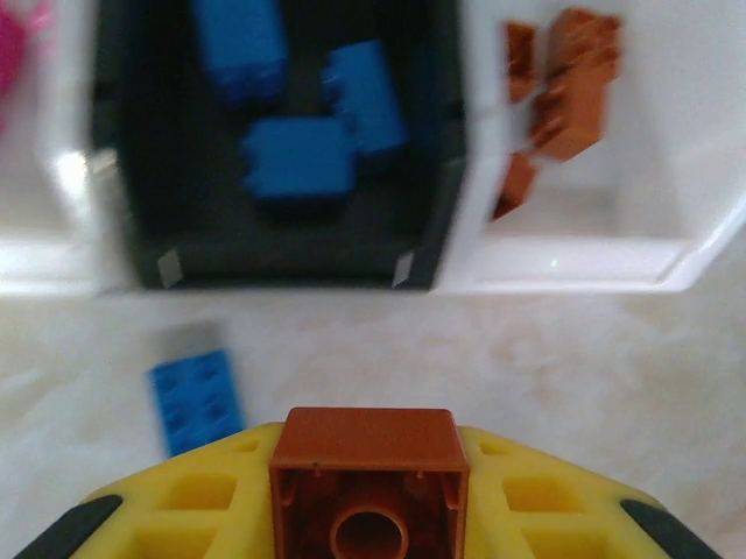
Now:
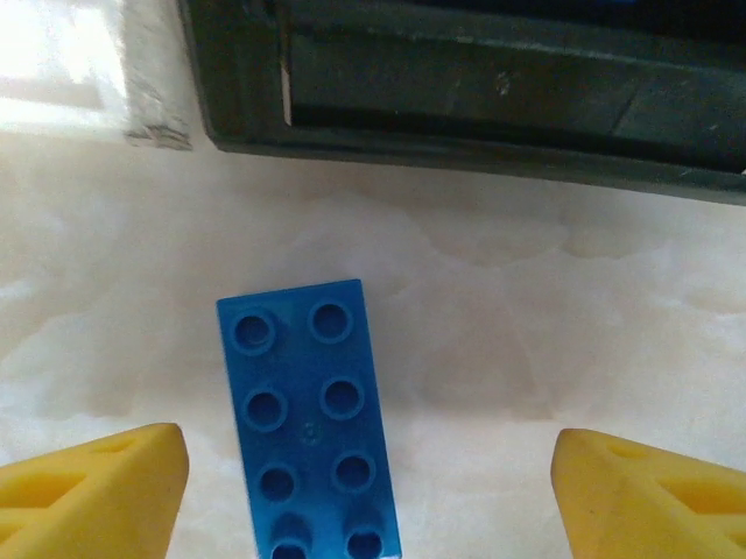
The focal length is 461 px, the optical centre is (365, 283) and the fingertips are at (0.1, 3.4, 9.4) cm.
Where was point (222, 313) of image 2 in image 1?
[152, 377]
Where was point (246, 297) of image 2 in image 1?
[165, 366]
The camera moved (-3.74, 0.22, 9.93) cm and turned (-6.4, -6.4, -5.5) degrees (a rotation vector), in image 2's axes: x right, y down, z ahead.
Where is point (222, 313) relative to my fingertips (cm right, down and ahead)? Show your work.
Match in image 1: (152, 377)
Lens distortion: small, but the point shifts too little to triangulate reliably
Depth by eye ≈ 9.7 cm
Right of the camera = (x − centre x) × depth ÷ focal length = (222 − 365) × 9.7 ÷ 461 = -3.0 cm
Down from the camera = (y − centre y) × depth ÷ focal length = (313 − 283) × 9.7 ÷ 461 = 0.6 cm
From the fingertips = (right, down, depth) − fingertips = (-3.0, 0.6, 9.7) − (0.1, 3.4, 9.4) = (-3.1, -2.8, 0.3) cm
Would the fingertips close on that exact spot? no
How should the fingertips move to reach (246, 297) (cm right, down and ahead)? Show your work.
Match in image 1: (165, 366)
Lens distortion: small, but the point shifts too little to triangulate reliably
Depth by eye ≈ 9.8 cm
Right of the camera = (x − centre x) × depth ÷ focal length = (246 − 365) × 9.8 ÷ 461 = -2.5 cm
Down from the camera = (y − centre y) × depth ÷ focal length = (297 − 283) × 9.8 ÷ 461 = 0.3 cm
From the fingertips = (right, down, depth) − fingertips = (-2.5, 0.3, 9.8) − (0.1, 3.4, 9.4) = (-2.6, -3.1, 0.4) cm
Would the fingertips close on that exact spot? no
